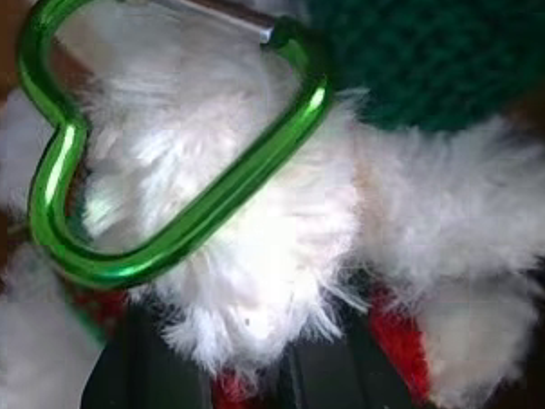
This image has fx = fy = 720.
**Estimate depth: the toy @ [217, 236]. I need it in m.**
It's 0.081 meters away.

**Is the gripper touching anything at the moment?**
Its dark fingers are right up against something fluffy and white, though it's hard to tell whether they are gripping it.

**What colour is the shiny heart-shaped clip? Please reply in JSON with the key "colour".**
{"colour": "green"}

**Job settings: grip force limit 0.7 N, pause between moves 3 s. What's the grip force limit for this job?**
0.7 N

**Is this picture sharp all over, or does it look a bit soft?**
It looks soft and a little blurry, with bright glare on the white fluff in the middle.

